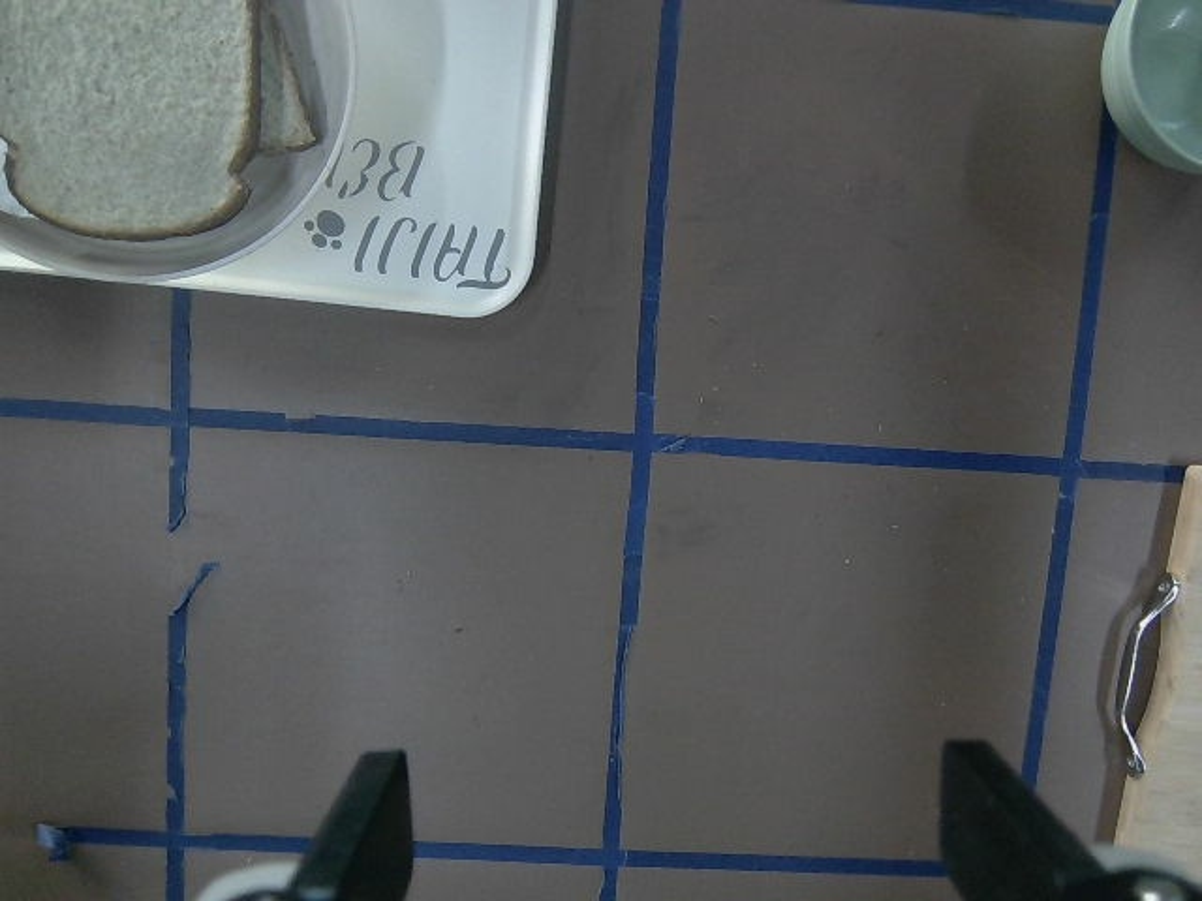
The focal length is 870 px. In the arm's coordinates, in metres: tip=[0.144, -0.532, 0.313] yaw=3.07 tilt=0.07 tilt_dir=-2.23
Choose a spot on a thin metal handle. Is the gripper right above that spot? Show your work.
Thin metal handle: at (1167, 592)
Where the gripper would land: (606, 525)
Gap right in the picture ~ 0.311 m
Gap up in the picture ~ -0.045 m
Picture right, in the arm's axes = (cos(yaw), sin(yaw)) = (cos(3.07), sin(3.07)) = (-0.997, 0.072)
Picture up, in the arm's axes = (-sin(yaw), cos(yaw)) = (-0.072, -0.997)
Move = gap right * picture right + gap up * picture up = 0.311 * (-0.997, 0.072) + (-0.045) * (-0.072, -0.997) = (-0.307, 0.067) m
Goal = tip + move = (0.144, -0.532) + (-0.307, 0.067) = (-0.163, -0.465) m
Distance to move = sqrt((-0.307)**2 + 0.067**2) = 0.314 m
Lined up (within 0.02 m)? 0.314 >= 0.02, so no
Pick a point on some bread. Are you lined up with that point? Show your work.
Bread: at (126, 94)
Where the gripper would land: (606, 525)
Gap right in the picture ~ -0.202 m
Gap up in the picture ~ 0.202 m
Picture right, in the arm's axes = (cos(yaw), sin(yaw)) = (cos(3.07), sin(3.07)) = (-0.997, 0.072)
Picture up, in the arm's axes = (-sin(yaw), cos(yaw)) = (-0.072, -0.997)
Move = gap right * picture right + gap up * picture up = -0.202 * (-0.997, 0.072) + 0.202 * (-0.072, -0.997) = (0.187, -0.216) m
Goal = tip + move = (0.144, -0.532) + (0.187, -0.216) = (0.331, -0.748) m
Distance to move = sqrt(0.187**2 + (-0.216)**2) = 0.286 m
Lined up (within 0.02 m)? 0.286 >= 0.02, so no
